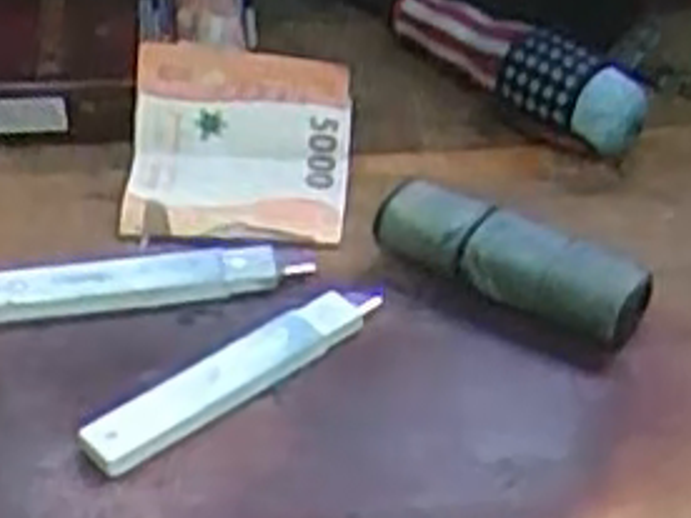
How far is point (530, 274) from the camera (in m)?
0.404
